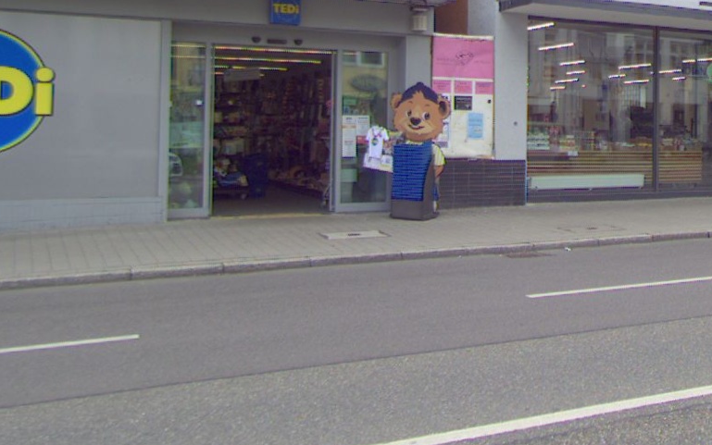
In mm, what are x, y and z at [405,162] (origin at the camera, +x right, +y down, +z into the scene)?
(718, -817, 13180)

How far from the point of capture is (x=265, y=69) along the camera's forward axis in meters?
22.7

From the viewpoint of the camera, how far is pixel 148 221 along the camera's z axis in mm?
12368

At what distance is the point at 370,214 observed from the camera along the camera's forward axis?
1299 cm

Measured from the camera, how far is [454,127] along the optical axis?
1424 cm

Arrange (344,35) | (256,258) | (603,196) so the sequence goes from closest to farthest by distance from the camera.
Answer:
(256,258) → (344,35) → (603,196)

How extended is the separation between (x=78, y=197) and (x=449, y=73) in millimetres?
5367

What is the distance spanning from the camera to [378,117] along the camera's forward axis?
14.4 meters

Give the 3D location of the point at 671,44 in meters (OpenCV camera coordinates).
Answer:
(7.90, -4.25, 21.83)

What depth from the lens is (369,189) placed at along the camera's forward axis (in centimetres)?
1431

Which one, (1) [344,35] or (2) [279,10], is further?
(1) [344,35]

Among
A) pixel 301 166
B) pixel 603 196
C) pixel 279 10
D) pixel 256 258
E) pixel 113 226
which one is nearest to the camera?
pixel 256 258

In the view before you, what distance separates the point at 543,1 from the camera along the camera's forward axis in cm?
1380

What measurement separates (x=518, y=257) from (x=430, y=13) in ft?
26.2

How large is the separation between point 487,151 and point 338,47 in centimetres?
277

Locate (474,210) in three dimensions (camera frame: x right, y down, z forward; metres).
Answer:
(1.72, -0.15, 13.45)

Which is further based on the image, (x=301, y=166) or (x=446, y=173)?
(x=301, y=166)

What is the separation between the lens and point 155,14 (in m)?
12.8

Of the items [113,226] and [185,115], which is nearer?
[113,226]

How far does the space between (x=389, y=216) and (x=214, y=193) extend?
435cm

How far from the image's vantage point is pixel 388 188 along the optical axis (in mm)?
13351

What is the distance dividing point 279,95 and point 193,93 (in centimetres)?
587

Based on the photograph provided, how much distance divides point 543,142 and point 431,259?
6.63 meters
